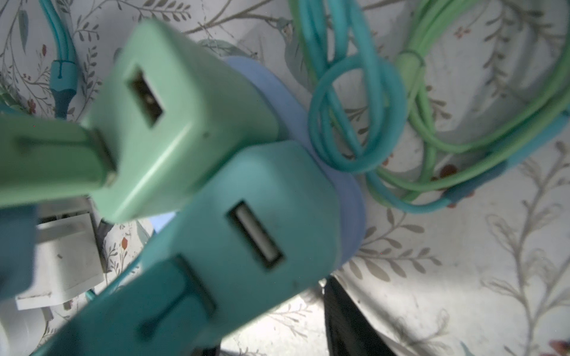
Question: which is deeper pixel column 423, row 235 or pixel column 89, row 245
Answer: pixel column 89, row 245

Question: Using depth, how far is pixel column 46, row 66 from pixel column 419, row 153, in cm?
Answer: ~28.0 cm

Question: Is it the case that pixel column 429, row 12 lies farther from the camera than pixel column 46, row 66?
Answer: no

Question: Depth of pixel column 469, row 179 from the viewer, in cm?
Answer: ~8.3 cm

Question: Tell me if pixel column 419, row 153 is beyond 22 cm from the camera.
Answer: no

